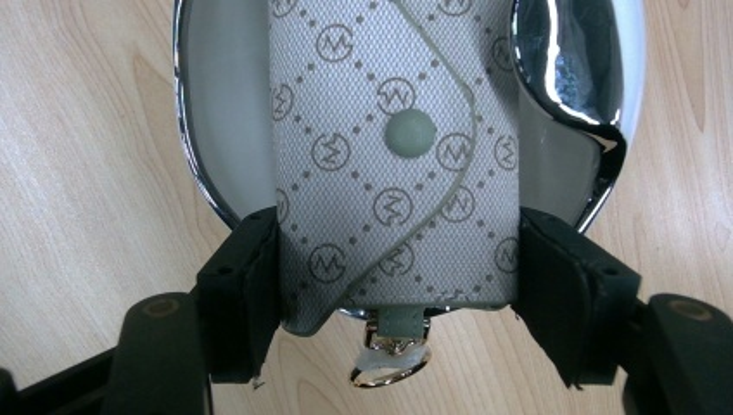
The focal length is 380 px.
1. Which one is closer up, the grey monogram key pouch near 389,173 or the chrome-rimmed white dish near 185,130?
The grey monogram key pouch sits closer.
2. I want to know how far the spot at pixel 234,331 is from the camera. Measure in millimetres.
About 67 millimetres from the camera.
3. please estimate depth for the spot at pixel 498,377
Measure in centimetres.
The camera is 23.3 centimetres from the spot at pixel 498,377.
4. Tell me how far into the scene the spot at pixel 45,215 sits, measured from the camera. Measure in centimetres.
Maybe 17.3 centimetres.
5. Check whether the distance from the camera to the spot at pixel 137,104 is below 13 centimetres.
no
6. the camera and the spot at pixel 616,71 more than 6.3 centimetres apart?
yes
